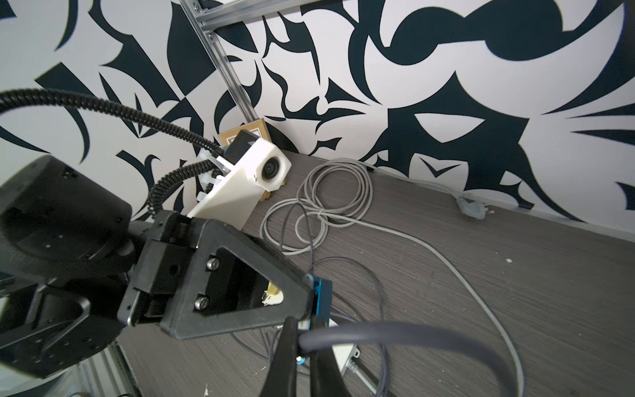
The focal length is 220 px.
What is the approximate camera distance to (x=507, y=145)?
0.401m

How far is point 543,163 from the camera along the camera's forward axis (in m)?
0.388

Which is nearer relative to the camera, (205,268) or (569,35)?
(205,268)

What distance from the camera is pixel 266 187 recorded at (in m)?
0.178

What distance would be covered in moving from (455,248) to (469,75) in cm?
29.3

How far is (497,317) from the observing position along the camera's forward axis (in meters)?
0.363

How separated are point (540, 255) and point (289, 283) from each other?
1.668 ft

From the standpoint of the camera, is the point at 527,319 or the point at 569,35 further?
the point at 527,319

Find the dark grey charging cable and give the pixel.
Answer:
(395,335)

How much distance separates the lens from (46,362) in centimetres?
16.2

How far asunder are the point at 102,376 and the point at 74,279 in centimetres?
59.7

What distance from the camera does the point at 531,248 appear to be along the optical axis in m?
0.401

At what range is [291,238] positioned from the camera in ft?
1.899

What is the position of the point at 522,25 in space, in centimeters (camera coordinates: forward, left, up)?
(28.9, -28.3, 21.2)

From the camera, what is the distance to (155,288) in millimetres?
122

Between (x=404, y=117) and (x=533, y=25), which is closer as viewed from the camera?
(x=533, y=25)

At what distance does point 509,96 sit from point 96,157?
0.821 m

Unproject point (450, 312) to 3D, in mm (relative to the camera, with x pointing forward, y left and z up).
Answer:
(387, -253, -182)
